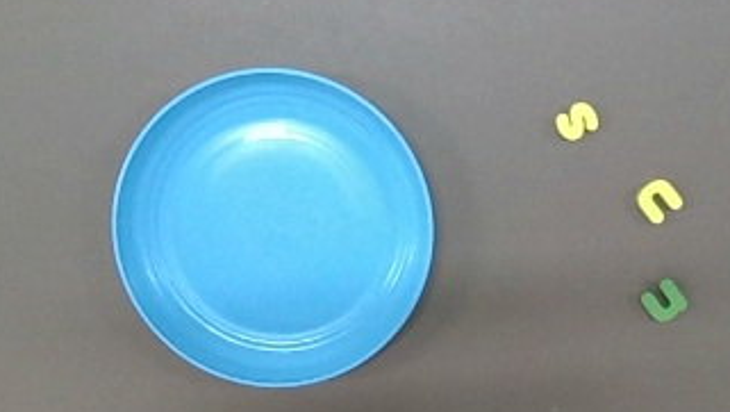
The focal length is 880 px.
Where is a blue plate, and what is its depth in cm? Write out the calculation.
Location: (274, 201)
Opposite edges: (114, 227), (433, 227)
Apparent size = 433 - 114 = 319 px
True size: about 19.7 cm
Depth = focal length * true size / apparent size = 880 * 19.7 / 319 = 54.3 cm
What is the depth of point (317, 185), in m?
0.556
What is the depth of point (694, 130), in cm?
54.8
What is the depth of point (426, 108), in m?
0.551
